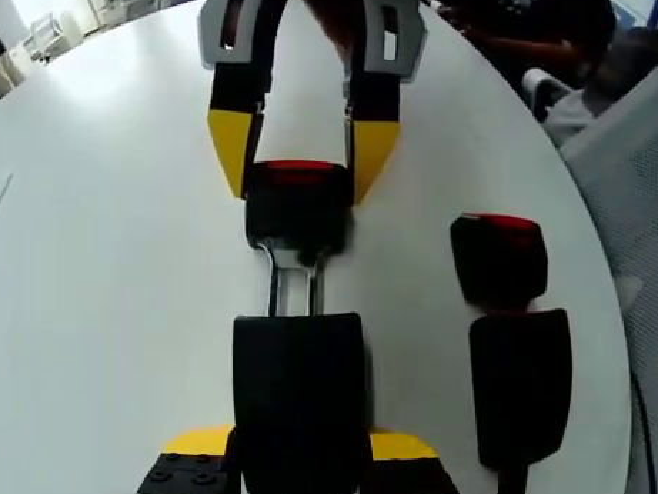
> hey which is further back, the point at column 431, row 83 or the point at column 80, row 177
point at column 431, row 83
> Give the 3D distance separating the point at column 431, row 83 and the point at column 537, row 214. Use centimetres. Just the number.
14.6
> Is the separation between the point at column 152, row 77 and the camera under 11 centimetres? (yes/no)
No.
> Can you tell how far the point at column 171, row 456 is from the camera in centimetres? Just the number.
6.5
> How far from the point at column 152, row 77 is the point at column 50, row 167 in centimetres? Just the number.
13.6
